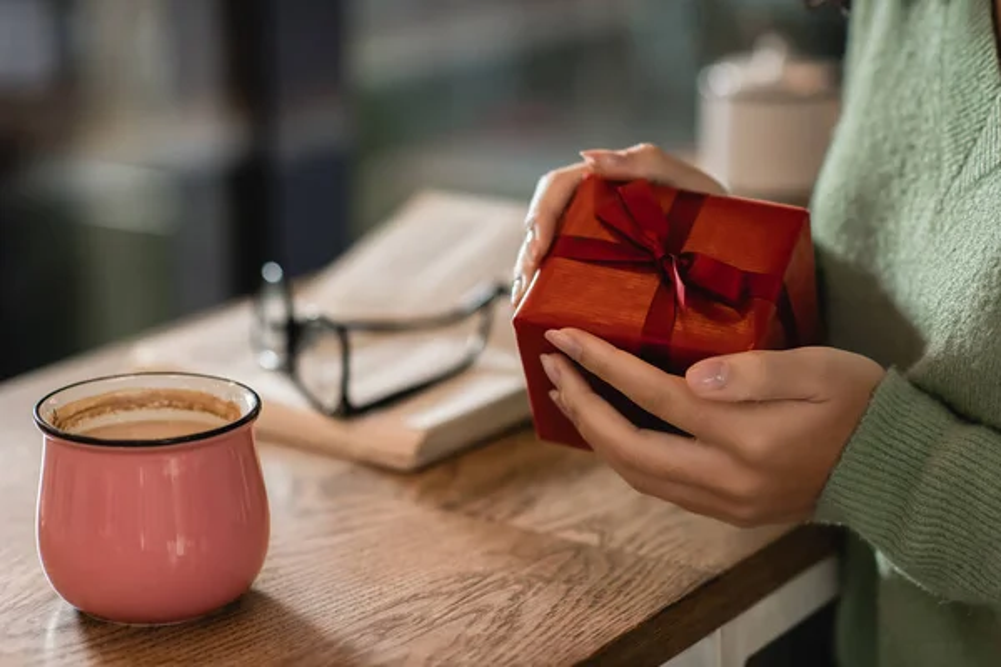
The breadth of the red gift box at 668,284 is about 4.3 in.
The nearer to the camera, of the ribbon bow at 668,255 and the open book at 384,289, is the ribbon bow.
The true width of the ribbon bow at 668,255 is 2.8 in.
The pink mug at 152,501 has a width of 3.6 in.
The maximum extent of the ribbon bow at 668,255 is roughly 3.9 in.
